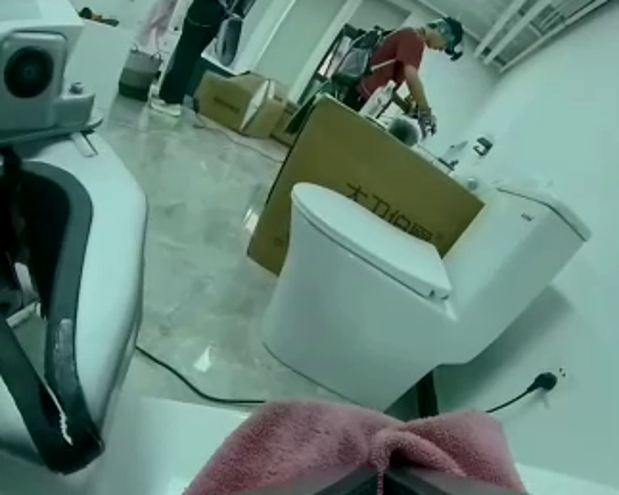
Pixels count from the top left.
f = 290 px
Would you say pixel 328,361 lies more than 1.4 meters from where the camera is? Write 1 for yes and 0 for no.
0
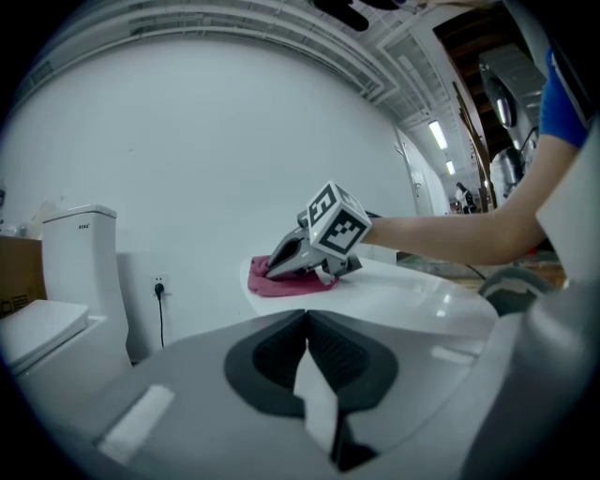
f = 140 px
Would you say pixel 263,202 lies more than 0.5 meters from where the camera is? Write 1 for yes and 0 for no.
1
